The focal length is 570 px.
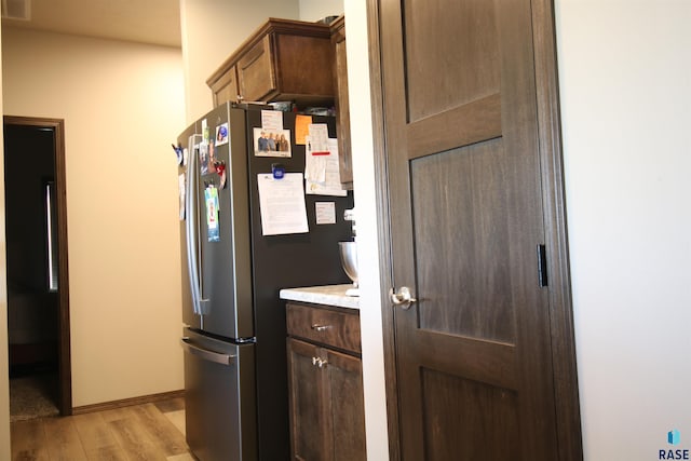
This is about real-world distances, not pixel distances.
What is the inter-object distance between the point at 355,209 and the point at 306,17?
2.06 metres

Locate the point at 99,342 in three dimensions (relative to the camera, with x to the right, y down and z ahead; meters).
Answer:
(-1.74, 0.80, 4.03)

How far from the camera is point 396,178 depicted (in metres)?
1.61

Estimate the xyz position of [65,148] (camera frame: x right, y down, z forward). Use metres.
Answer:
(-1.97, -0.58, 4.00)

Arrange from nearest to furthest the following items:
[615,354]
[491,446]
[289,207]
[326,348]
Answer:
1. [615,354]
2. [491,446]
3. [326,348]
4. [289,207]

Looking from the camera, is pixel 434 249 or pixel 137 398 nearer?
pixel 434 249

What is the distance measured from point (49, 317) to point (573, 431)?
19.2ft

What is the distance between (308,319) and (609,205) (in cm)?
145

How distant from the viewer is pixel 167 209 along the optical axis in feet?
14.1

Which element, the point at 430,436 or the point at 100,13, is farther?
the point at 100,13

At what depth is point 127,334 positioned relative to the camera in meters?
4.12

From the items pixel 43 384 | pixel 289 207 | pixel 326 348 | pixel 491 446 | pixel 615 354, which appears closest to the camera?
pixel 615 354

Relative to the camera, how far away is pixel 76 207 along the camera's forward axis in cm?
401

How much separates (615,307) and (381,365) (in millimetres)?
835

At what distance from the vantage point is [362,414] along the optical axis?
194 centimetres

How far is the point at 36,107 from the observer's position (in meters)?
3.94

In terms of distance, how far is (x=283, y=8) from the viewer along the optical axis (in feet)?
11.6

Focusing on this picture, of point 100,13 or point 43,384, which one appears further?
point 43,384

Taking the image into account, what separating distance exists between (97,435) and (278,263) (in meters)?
1.89

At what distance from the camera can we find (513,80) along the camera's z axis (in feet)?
3.97

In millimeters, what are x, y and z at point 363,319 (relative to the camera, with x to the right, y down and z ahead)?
(56, 280, 1802)

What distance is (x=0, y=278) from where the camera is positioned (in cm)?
256

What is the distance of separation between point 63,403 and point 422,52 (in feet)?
11.9
